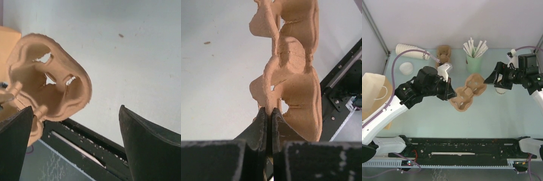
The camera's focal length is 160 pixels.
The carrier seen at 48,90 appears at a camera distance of nine inches.
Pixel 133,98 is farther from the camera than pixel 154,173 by thirteen inches.
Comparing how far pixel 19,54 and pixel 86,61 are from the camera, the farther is pixel 86,61.
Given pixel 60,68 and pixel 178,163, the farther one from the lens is pixel 60,68.
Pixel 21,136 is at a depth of four inches.
